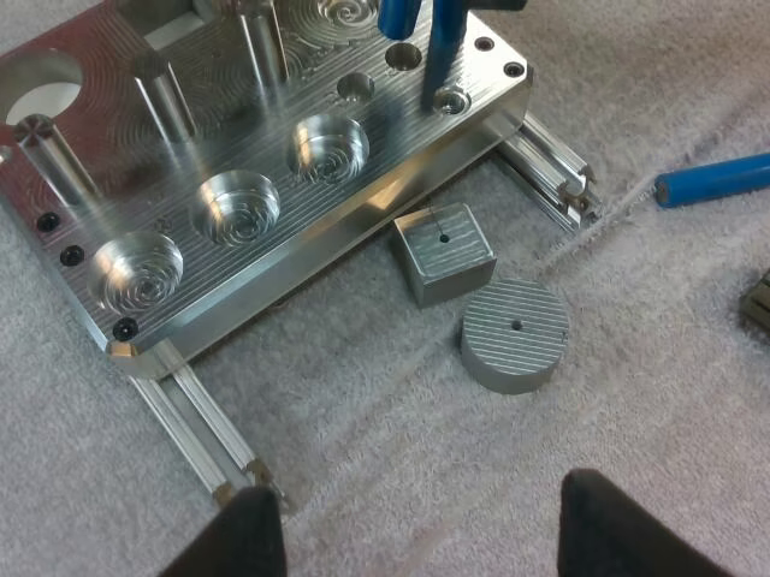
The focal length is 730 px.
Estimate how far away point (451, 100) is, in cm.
36.2
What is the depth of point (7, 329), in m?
0.374
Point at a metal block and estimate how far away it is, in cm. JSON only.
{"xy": [442, 253], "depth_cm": 35.8}
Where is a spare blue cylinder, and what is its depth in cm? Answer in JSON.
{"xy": [709, 180], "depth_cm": 39.4}
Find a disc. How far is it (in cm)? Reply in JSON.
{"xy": [514, 334], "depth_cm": 34.0}
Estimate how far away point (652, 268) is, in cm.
38.6
